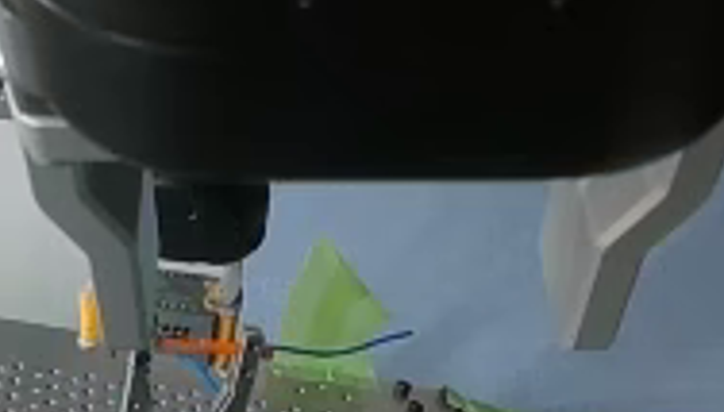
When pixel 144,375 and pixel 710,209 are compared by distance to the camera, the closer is pixel 144,375.
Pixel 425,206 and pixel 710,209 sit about 11 inches from each other.
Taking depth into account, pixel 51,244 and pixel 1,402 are 22 inches apart.
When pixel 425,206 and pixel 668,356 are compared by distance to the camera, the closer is pixel 668,356.
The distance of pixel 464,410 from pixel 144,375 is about 18 inches.
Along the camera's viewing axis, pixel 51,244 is 45 inches out.
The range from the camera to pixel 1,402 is 23 inches.
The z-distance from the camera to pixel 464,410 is 29 inches.
